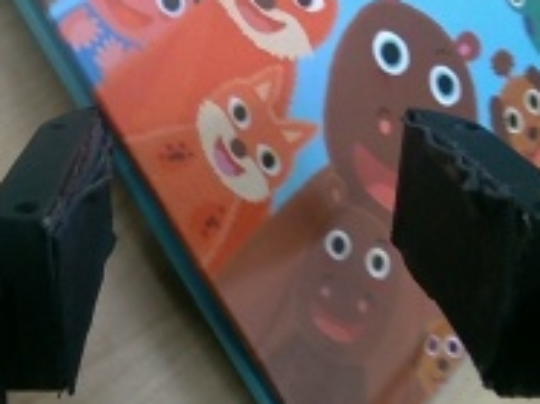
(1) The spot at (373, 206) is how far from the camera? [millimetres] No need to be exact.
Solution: The spot at (373, 206) sits about 120 mm away.
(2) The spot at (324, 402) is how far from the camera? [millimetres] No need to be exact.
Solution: The spot at (324, 402) sits about 121 mm away.
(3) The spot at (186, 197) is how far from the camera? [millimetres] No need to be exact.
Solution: The spot at (186, 197) sits about 98 mm away.
